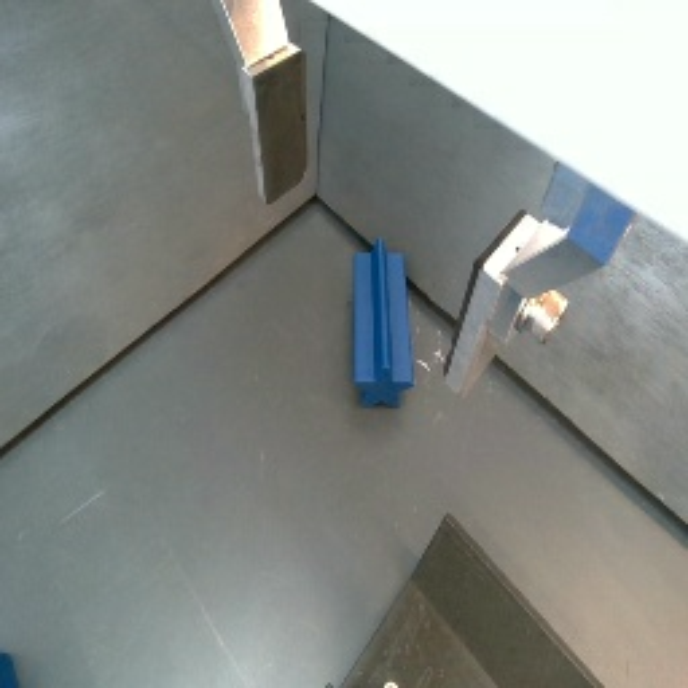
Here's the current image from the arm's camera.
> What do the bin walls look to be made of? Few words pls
Dull grey metal
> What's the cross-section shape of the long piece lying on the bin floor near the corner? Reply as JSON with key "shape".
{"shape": "star"}
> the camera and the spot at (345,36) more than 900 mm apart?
no
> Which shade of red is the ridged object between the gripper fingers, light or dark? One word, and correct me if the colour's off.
Blue
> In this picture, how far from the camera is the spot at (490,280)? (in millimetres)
Approximately 106 mm.
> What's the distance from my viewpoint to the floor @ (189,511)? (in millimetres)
About 287 mm.
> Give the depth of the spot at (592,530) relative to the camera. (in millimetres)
Approximately 282 mm.
